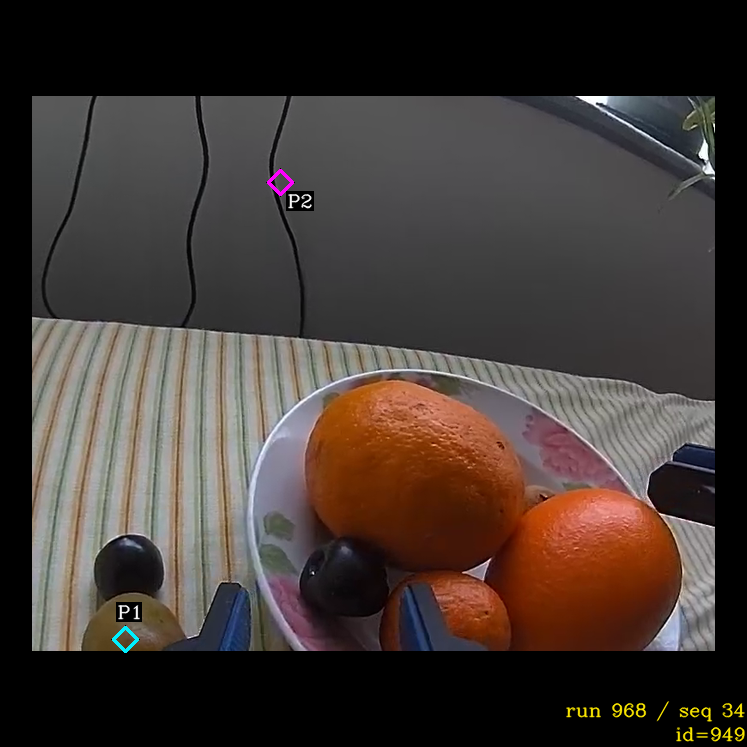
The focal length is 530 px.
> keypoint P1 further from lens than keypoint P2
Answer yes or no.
No
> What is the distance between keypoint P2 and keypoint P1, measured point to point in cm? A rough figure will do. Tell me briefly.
About 36cm apart.
